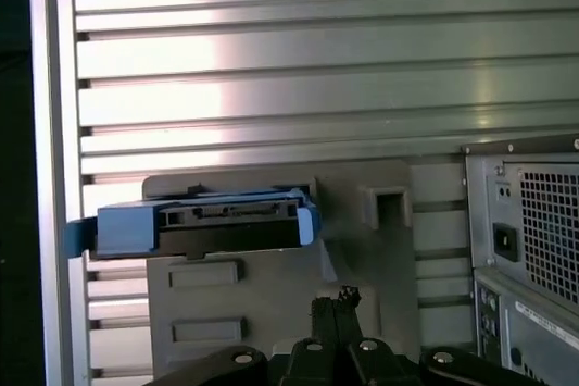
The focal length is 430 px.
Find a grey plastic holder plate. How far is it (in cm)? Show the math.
Location: (212, 303)
Edges: (148, 275), (413, 258)
Span in pixels = sqrt((413 - 148)^2 + (275 - 258)^2) = 266 px
Physical span: about 21.5 cm
Depth = focal length * physical span / span in pixels = 430 * 21.5 / 266 = 34.8 cm
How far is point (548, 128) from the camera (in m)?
0.363
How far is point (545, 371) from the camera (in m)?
0.250
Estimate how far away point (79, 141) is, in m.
0.358
